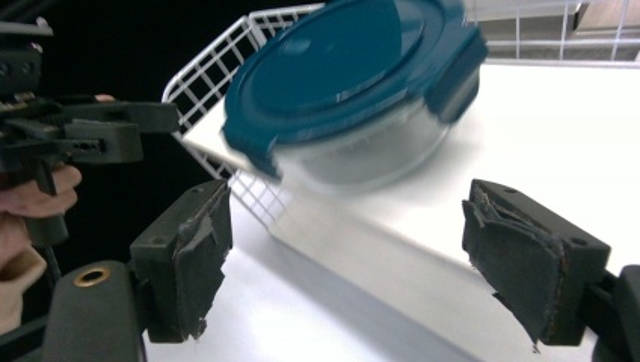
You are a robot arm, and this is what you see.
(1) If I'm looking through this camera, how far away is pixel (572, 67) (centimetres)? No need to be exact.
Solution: 21 cm
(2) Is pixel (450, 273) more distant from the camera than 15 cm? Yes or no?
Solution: yes
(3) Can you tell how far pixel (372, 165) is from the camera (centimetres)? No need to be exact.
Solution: 19 cm
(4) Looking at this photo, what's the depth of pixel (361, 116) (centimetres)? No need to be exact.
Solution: 15 cm
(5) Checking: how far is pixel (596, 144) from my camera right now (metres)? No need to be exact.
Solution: 0.17 m
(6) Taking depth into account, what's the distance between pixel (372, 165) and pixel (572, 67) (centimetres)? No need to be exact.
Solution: 14 cm
